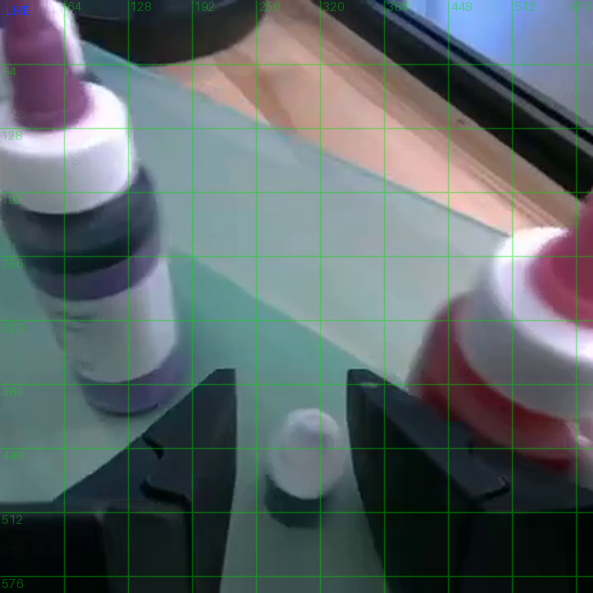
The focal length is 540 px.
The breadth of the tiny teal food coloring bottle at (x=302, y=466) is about 19 mm.
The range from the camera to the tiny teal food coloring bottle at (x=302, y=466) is 132 mm.
